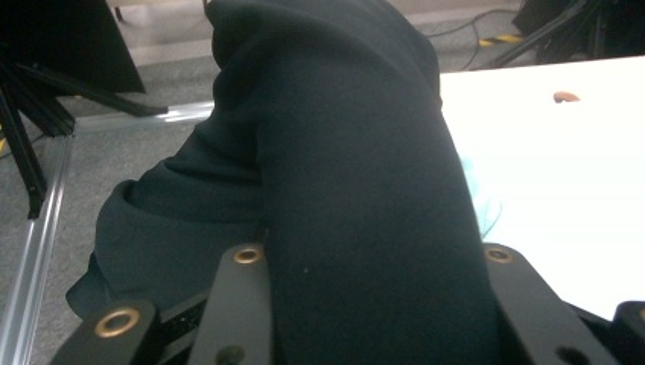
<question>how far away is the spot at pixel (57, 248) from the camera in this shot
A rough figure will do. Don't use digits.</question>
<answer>one hundred one centimetres</answer>
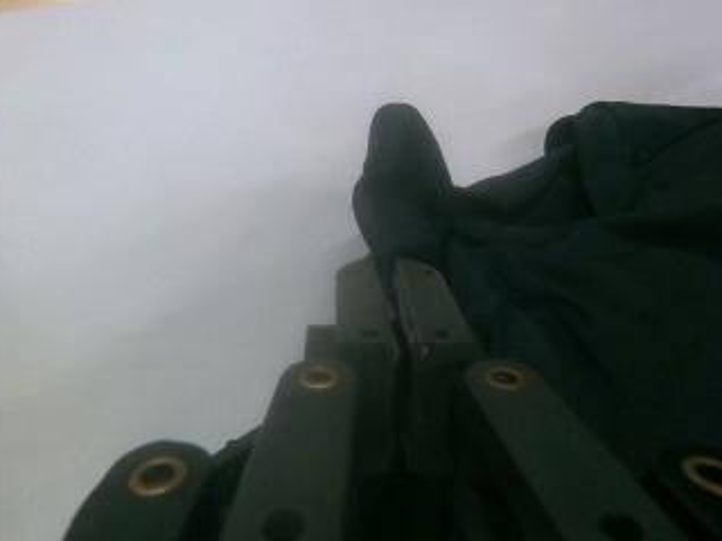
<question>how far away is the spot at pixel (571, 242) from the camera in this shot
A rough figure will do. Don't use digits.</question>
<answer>twenty-one centimetres</answer>
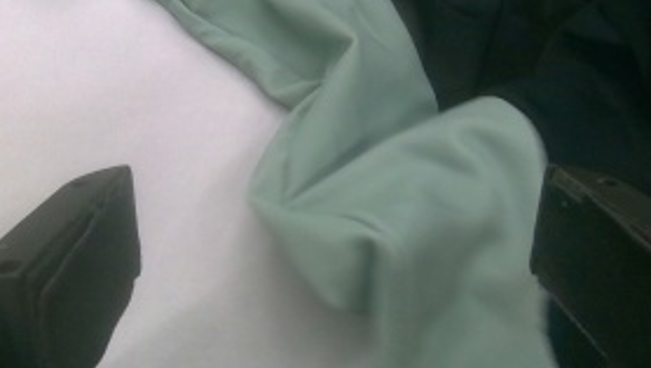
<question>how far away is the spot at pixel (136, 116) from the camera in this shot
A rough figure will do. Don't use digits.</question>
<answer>sixteen centimetres</answer>
